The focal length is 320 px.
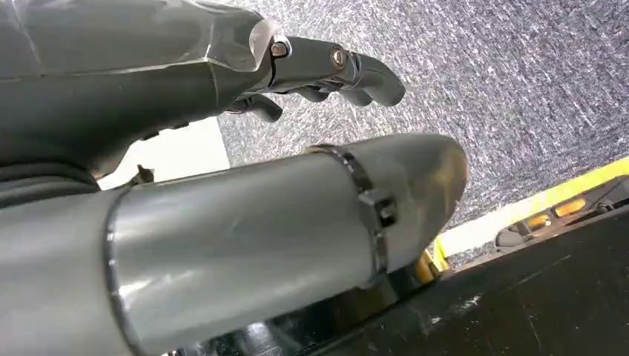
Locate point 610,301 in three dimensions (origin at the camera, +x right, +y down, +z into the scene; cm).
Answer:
(8.1, 3.3, 8.7)

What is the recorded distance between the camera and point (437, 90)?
59.2 centimetres

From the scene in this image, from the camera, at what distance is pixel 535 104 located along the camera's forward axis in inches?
18.87

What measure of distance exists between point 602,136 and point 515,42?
18.7 centimetres

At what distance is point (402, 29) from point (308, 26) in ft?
0.987

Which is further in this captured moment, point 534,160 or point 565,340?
point 534,160

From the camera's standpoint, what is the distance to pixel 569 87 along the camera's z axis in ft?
1.477

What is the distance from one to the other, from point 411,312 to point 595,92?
1.713 ft

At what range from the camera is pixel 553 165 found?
0.462 meters

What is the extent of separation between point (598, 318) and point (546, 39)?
529 millimetres

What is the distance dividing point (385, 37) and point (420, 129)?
220mm

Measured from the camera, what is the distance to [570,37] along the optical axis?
0.450 meters

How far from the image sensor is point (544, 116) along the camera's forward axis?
47.1 centimetres

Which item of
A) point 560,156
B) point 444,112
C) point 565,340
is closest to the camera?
point 565,340

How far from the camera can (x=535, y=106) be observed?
47.9 centimetres

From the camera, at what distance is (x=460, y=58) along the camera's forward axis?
22.10 inches

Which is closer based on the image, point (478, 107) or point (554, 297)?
point (554, 297)

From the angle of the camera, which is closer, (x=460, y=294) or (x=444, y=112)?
(x=460, y=294)

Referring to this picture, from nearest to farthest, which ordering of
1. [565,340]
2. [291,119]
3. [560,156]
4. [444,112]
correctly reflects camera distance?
[565,340] < [560,156] < [444,112] < [291,119]

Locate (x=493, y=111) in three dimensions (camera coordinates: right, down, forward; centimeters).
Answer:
(29.4, -11.2, 52.2)

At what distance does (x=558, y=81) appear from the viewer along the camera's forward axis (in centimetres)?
45.9

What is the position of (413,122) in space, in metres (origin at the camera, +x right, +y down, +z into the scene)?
(0.194, -0.113, 0.626)
